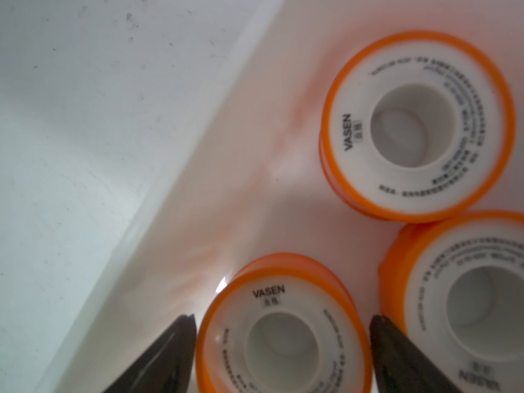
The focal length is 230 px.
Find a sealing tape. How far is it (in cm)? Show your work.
Location: (320, 368)
Endpoints: (200, 328), (364, 328)
Size in the image = 364 − 200 = 164 px
Actual size ≈ 6.0 cm
Distance = focal length × actual size / size in the image = 230 × 6.0 / 164 = 8.4 cm
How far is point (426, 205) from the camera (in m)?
0.087
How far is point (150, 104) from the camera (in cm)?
14.0
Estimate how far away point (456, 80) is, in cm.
8.7
